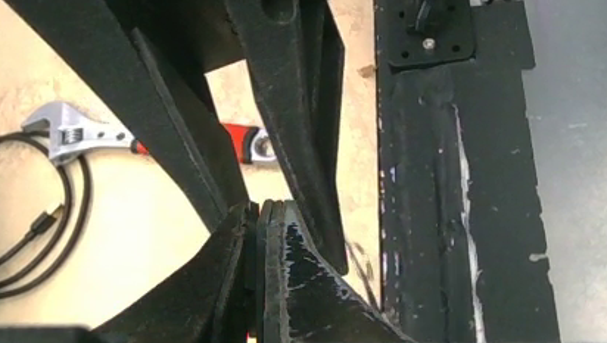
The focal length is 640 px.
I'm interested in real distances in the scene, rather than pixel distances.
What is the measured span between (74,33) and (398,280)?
1.142 feet

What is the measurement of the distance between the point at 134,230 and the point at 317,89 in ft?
1.259

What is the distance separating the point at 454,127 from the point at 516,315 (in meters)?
0.142

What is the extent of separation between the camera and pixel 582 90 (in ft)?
1.525

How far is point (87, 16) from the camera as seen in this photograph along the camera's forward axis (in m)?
0.141

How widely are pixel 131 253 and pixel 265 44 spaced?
403mm

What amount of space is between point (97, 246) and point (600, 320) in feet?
1.234

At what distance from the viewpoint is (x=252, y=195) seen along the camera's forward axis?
0.512m

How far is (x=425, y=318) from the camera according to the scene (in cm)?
43.8

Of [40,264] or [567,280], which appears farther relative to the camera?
[40,264]

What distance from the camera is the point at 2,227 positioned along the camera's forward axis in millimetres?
564

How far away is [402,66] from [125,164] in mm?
252

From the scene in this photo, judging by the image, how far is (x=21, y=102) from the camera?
618 mm

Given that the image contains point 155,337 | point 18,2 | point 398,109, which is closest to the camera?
point 155,337

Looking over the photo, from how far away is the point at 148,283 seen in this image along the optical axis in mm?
506

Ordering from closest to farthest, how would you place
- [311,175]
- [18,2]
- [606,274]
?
[18,2]
[311,175]
[606,274]

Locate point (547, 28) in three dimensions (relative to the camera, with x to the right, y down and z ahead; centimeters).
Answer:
(19.2, -11.3, 49.1)

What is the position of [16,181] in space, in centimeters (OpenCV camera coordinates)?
(-26.1, 0.9, 57.9)

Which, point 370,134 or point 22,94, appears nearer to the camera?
point 370,134

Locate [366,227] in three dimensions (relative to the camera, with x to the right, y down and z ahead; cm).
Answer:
(4.6, 4.0, 47.7)

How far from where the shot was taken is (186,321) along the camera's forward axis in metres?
0.082

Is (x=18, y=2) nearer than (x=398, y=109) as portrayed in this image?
Yes

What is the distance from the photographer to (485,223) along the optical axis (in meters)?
0.449
